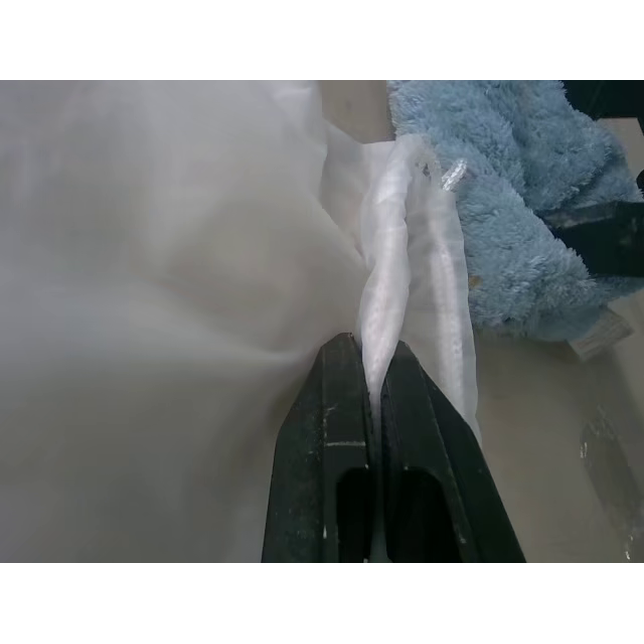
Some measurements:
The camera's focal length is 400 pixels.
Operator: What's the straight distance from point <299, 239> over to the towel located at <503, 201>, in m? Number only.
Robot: 0.082
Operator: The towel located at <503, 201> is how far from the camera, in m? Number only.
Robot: 0.136
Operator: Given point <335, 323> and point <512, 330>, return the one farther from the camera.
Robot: point <512, 330>
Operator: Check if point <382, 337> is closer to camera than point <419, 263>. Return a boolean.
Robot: true
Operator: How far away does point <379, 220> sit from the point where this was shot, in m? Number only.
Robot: 0.100
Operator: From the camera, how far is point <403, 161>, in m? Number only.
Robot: 0.113
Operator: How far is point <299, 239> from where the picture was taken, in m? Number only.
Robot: 0.094
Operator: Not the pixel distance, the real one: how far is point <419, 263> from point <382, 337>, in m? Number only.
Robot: 0.039
